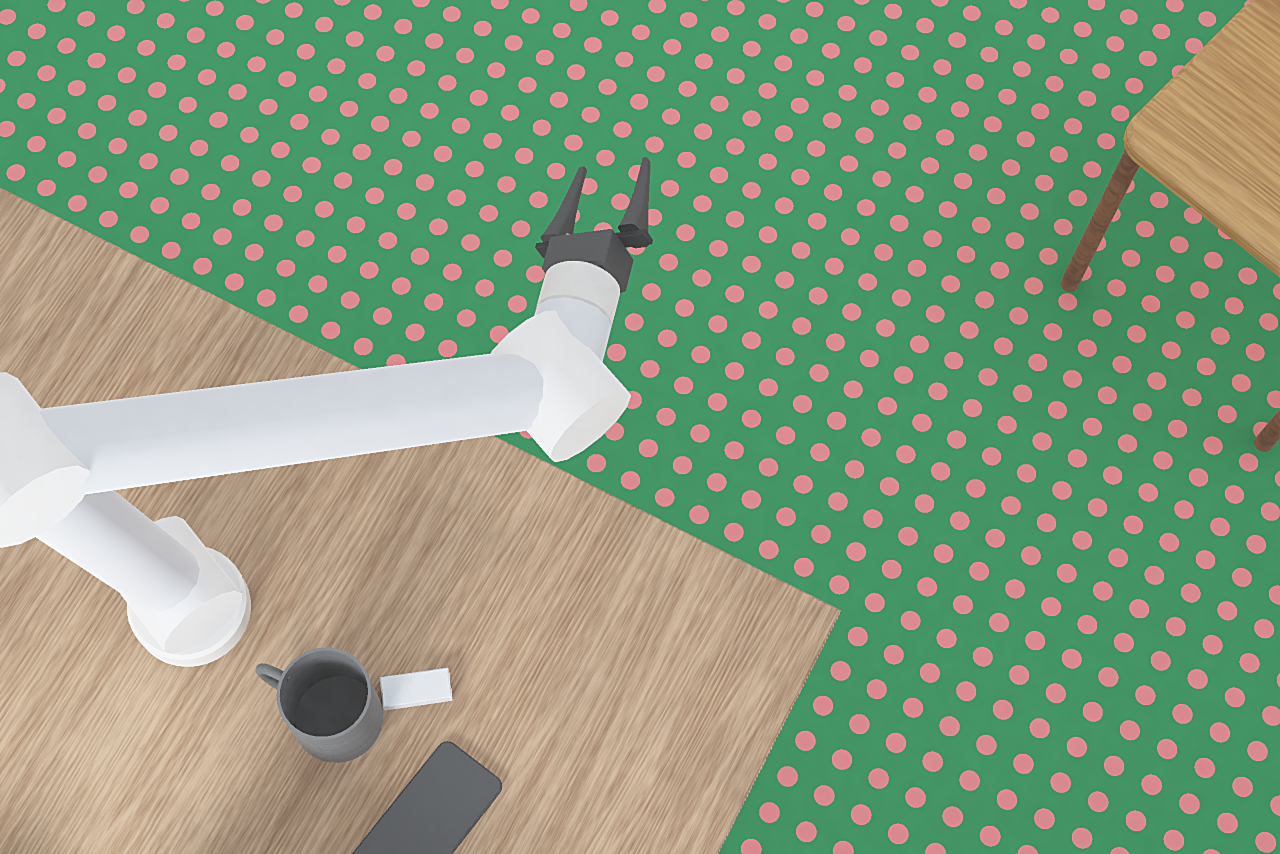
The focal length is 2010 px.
Prompt: Which one's further back, the mug located at [327, 703] or the spot at [168, 257]?
Response: spot at [168, 257]

Prompt: Where along the depth axis is the spot at [1142, 251], counting from the camera? [cm] Digits only.
Response: 315

Prompt: The spot at [1112, 650] further away than the block located at [416, 689]?
Response: yes

Prompt: Say how far the spot at [164, 627] is from the block located at [416, 689]. [cm] Digits only.
Response: 25

Prompt: What's the z-distance of the spot at [358, 687] from the camera? [cm] Digits only.
Response: 198

Prompt: From this vantage point, how far off is the spot at [164, 627]? [cm] Digits only.
Response: 188

Prompt: Along the viewing direction, how far away is the spot at [59, 558]? [cm] Digits only.
Response: 203

Prompt: How far does the spot at [349, 730] lie from the point of view of this shot? [cm] Digits only.
Response: 187

